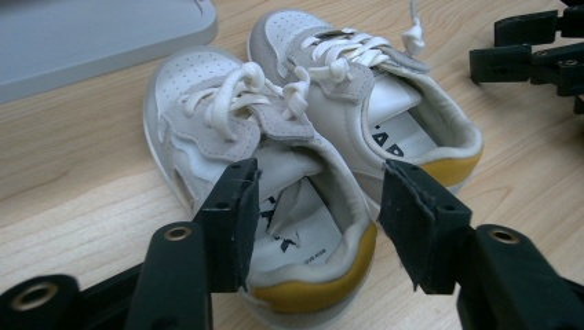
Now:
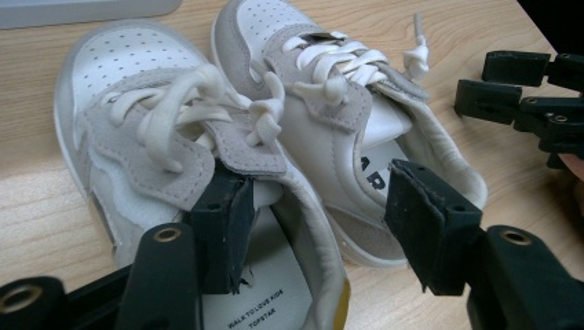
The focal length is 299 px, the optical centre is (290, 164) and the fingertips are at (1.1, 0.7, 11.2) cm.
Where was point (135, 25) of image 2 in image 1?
[196, 50]
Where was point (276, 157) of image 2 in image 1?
[305, 127]
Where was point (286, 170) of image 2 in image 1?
[313, 136]
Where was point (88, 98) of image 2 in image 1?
[167, 104]
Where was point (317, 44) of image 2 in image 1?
[329, 40]
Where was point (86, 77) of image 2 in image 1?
[164, 91]
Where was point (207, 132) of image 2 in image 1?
[253, 114]
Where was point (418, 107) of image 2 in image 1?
[420, 79]
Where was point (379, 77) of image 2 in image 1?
[382, 58]
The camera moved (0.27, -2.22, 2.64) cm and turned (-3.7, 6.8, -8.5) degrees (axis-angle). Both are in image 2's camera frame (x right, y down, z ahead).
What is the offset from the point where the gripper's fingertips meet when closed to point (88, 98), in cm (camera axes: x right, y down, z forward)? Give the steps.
Match in image 1: (167, 104)
Lens distortion: small
With the camera's turn undone = (167, 104) rotated by (3.7, -6.8, 8.5) degrees = (133, 58)
Shift in x = 133 - 88 = 45 px
Pixels from centre = 133 - 290 = -157 px
Depth = (focal length * move right - pixels from centre * move ahead) / shift = (299 * 0.27 - (-157) * 2.64) / 45 = (80.73 - (-414.48)) / 45 = 495.21 / 45 = 11.0 cm
Right of the camera = (x - centre x) * depth / focal length = (88 - 290) * 11.0 / 299 = -7.4 cm
Down from the camera = (y - centre y) * depth / focal length = (98 - 164) * 11.0 / 299 = -2.4 cm
From the fingertips = (right, down, depth) - fingertips = (-7.4, -2.4, 11.0) - (1.1, 0.7, 11.2) = (-8.5, -3.1, -0.2) cm
Between the fingers? no
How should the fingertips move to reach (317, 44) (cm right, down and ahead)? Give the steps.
Match in image 1: (329, 40)
Lens distortion: small
With the camera's turn undone = (329, 40) rotated by (3.7, -6.8, 8.5) degrees = (314, 23)
Shift in y = 23 - 44 = -21 px
Pixels from centre = 23 - 164 = -141 px
Depth = (focal length * move down - pixels from centre * move ahead) / shift = (299 * (-2.22) - (-141) * 2.64) / (-21) = (-663.78 - (-372.24)) / (-21) = -291.54 / (-21) = 13.9 cm
Right of the camera = (x - centre x) * depth / focal length = (317 - 290) * 13.9 / 299 = 1.3 cm
Down from the camera = (y - centre y) * depth / focal length = (44 - 164) * 13.9 / 299 = -5.6 cm
From the fingertips = (right, down, depth) - fingertips = (1.3, -5.6, 13.9) - (1.1, 0.7, 11.2) = (0.2, -6.3, 2.7) cm
Between the fingers? no
